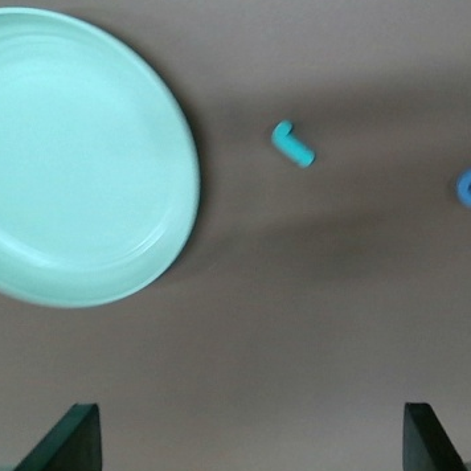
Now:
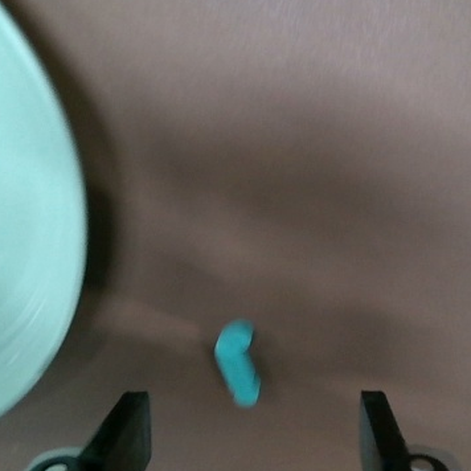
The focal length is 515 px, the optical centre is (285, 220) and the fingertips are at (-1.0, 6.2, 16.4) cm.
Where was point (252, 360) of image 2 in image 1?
[299, 139]
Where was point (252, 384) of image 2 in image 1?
[306, 153]
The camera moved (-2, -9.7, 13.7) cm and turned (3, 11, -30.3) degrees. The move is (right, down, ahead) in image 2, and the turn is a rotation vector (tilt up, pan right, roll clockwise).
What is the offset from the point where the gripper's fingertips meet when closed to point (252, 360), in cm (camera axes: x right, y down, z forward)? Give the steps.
Match in image 1: (299, 139)
Lens distortion: small
With the camera's turn undone = (299, 139) rotated by (-3, -11, 30.3) degrees = (236, 157)
Disparity in y = 157 − 360 = -203 px
Pixels from centre = 157 − 220 = -63 px
Depth = (focal length × move down − pixels from centre × move ahead) / disparity = (515 × (-9.7) − (-63) × 13.7) / (-203) = (-4995.5 − (-863.1)) / (-203) = -4132.4 / (-203) = 20.4 cm
Right of the camera = (x − centre x) × depth / focal length = (252 − 285) × 20.4 / 515 = -1.3 cm
Down from the camera = (y − centre y) × depth / focal length = (360 − 220) × 20.4 / 515 = 5.5 cm
From the fingertips = (right, down, depth) − fingertips = (-1.3, 5.5, 20.4) − (-1.0, 6.2, 16.4) = (-0.3, -0.7, 4.0) cm
Is that point where the fingertips would close? no
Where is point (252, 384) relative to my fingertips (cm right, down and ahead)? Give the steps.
Match in image 1: (306, 153)
Lens distortion: small
With the camera's turn undone = (306, 153) rotated by (-3, -11, 30.3) degrees = (235, 173)
Disparity in y = 173 − 384 = -211 px
Pixels from centre = 173 − 220 = -47 px
Depth = (focal length × move down − pixels from centre × move ahead) / disparity = (515 × (-9.7) − (-47) × 13.7) / (-211) = (-4995.5 − (-643.9)) / (-211) = -4351.6 / (-211) = 20.6 cm
Right of the camera = (x − centre x) × depth / focal length = (252 − 285) × 20.6 / 515 = -1.3 cm
Down from the camera = (y − centre y) × depth / focal length = (384 − 220) × 20.6 / 515 = 6.6 cm
From the fingertips = (right, down, depth) − fingertips = (-1.3, 6.6, 20.6) − (-1.0, 6.2, 16.4) = (-0.3, 0.4, 4.2) cm
Is that point where the fingertips would close? no
